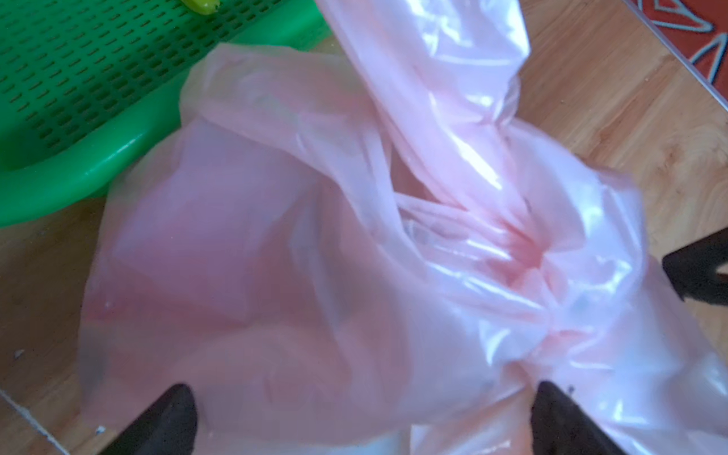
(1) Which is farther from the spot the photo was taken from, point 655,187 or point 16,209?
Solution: point 655,187
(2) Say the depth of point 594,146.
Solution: roughly 31.8 centimetres
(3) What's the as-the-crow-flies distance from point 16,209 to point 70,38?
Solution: roughly 15.8 centimetres
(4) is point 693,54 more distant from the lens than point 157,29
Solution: yes
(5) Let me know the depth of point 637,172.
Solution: roughly 32.4 centimetres
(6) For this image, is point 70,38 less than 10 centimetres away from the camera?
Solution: no
